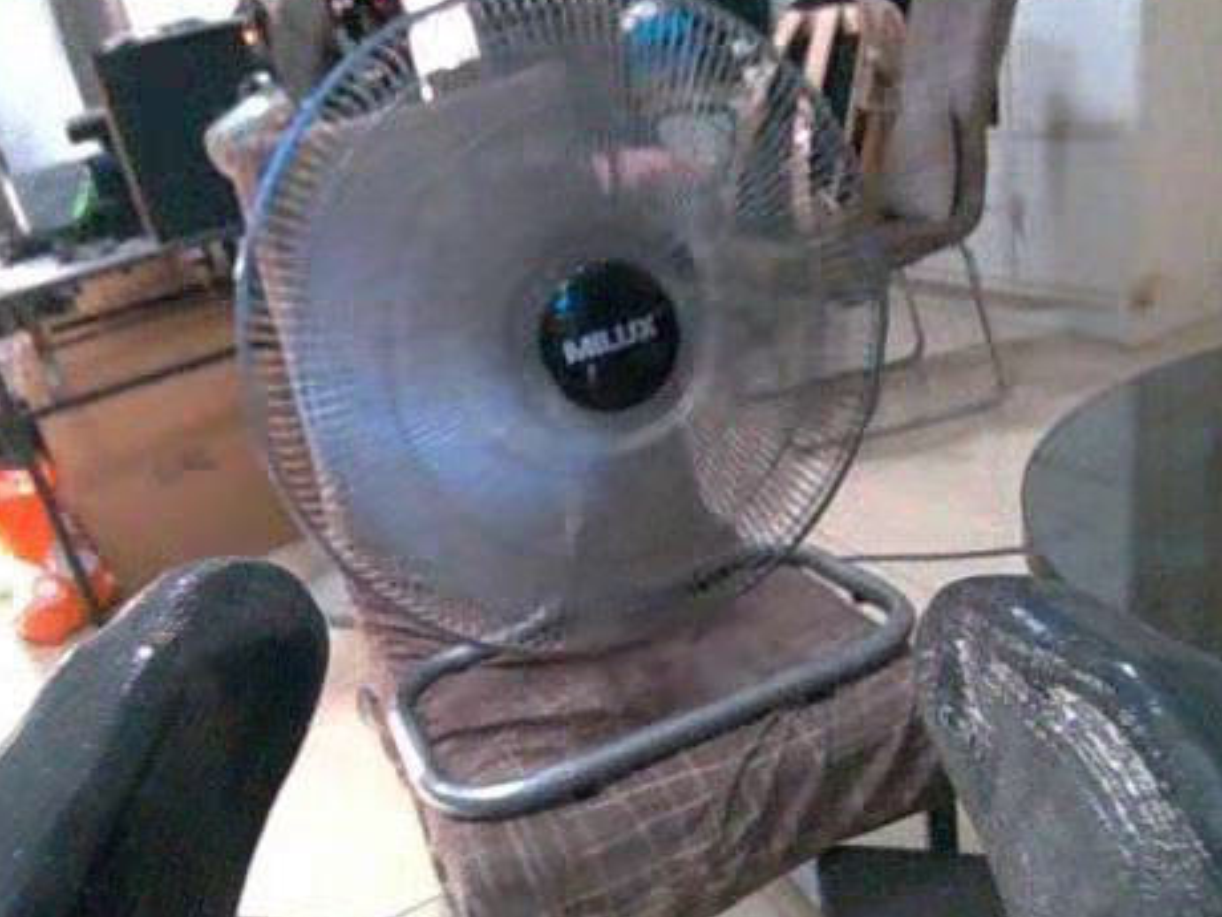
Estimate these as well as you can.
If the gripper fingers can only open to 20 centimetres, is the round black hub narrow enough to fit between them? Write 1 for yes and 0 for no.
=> 1
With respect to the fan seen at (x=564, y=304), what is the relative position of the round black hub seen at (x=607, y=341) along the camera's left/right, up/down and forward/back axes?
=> right: 2.7 centimetres, then down: 2.3 centimetres, then forward: 0.3 centimetres
